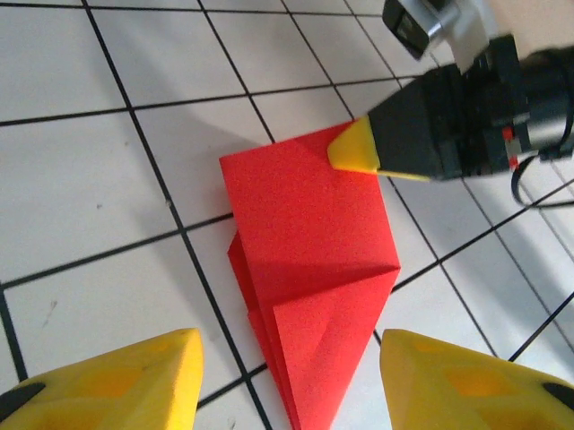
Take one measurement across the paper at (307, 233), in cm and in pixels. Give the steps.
Real span ≈ 15.9 cm
Edge pixels: (282, 142), (349, 384)
Apparent span = √((349 − 282)² + (384 − 142)²) = 251 px
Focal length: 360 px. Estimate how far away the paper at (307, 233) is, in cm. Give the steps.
Distance = focal length × real span / apparent span = 360 × 15.9 / 251 = 22.8 cm
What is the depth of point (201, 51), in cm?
30.6
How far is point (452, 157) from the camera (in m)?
0.20
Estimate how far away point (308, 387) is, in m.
0.21
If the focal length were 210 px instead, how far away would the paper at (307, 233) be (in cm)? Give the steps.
Distance = focal length × real span / apparent span = 210 × 15.9 / 251 = 13.3 cm
